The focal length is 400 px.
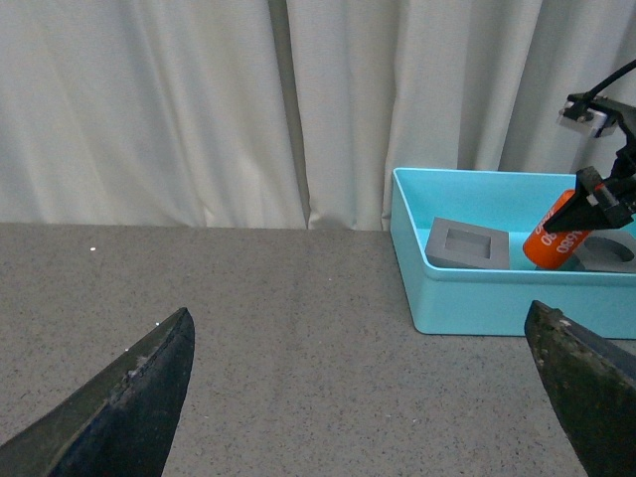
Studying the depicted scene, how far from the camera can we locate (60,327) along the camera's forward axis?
0.45 meters

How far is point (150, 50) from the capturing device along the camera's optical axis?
501 millimetres

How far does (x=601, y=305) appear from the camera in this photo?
1.362ft

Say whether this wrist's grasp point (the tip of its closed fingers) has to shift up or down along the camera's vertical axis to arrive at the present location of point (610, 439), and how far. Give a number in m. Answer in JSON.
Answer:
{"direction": "down", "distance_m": 0.019}

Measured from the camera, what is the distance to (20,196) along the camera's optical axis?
604 millimetres

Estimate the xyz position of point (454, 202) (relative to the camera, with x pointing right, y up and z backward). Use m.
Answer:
(0.213, 0.066, -0.616)

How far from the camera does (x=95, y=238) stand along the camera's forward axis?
60.1 centimetres

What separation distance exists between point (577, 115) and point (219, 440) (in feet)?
1.54

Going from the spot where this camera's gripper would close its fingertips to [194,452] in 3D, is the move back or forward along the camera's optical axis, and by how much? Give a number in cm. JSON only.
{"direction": "forward", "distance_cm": 23.6}

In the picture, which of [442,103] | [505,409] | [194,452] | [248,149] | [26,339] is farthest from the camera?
[248,149]

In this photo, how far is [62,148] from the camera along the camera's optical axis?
0.56m

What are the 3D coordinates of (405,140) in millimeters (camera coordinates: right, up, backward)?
(123, 145, -553)

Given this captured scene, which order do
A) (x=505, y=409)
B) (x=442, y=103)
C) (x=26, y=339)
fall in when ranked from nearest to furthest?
(x=505, y=409)
(x=26, y=339)
(x=442, y=103)

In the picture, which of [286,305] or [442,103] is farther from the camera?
[442,103]

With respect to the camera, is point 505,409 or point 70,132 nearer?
point 505,409

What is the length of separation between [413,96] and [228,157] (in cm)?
27.3

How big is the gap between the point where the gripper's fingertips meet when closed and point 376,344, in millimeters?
355

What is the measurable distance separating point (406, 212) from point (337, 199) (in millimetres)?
134

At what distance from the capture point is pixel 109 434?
65 millimetres

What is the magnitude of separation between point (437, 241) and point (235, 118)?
319mm

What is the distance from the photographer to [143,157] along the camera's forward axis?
22.17 inches

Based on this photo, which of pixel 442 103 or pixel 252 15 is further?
pixel 442 103

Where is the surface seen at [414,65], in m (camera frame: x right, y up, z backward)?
(0.120, 0.222, -0.488)

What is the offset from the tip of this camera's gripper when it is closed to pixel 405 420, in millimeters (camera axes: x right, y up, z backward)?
(72, -145, -264)

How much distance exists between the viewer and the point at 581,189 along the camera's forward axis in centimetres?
39.8

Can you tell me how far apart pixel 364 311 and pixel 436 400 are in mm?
136

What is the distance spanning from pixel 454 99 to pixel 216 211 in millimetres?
382
